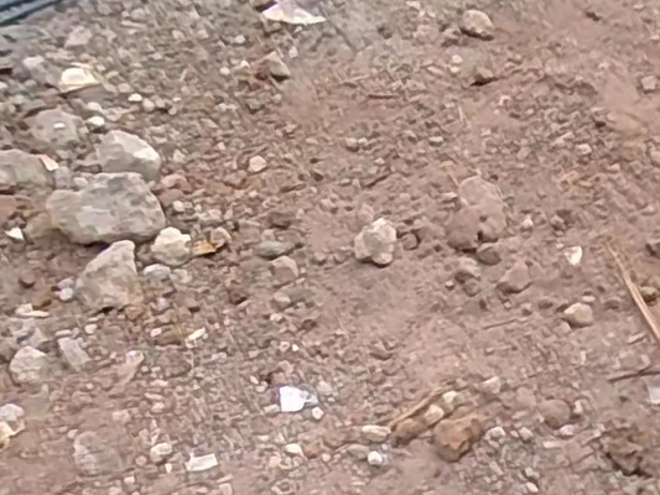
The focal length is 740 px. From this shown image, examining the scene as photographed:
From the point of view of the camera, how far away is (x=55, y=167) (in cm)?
61.1

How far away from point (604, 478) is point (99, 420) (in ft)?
1.014

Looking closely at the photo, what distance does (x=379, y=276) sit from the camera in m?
0.535

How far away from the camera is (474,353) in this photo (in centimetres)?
49.2

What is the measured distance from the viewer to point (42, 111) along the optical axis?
0.656 m

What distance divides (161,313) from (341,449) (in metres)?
0.161

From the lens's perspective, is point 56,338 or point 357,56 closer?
point 56,338

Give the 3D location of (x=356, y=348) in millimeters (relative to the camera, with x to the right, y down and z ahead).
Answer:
(18, 69, 498)

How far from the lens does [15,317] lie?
1.674 ft

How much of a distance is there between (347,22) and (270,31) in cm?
7.6

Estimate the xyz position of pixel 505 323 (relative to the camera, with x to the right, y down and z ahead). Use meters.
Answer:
(0.122, 0.053, 0.510)

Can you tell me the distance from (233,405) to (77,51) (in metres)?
0.419

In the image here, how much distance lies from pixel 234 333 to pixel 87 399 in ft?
0.339

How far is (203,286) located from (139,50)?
30.6 cm

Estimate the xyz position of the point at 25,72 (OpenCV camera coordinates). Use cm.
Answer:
(-28.0, -16.0, 69.3)

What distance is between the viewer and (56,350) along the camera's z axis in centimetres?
49.5

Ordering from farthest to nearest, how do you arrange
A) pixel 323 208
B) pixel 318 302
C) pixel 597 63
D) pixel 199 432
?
pixel 597 63, pixel 323 208, pixel 318 302, pixel 199 432

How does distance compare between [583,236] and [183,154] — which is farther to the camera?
[183,154]

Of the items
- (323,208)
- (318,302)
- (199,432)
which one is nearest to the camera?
(199,432)

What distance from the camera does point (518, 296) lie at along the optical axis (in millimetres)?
525

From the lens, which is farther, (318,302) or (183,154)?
(183,154)

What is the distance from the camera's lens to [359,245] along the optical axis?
1.775ft

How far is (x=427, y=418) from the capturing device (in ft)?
1.491
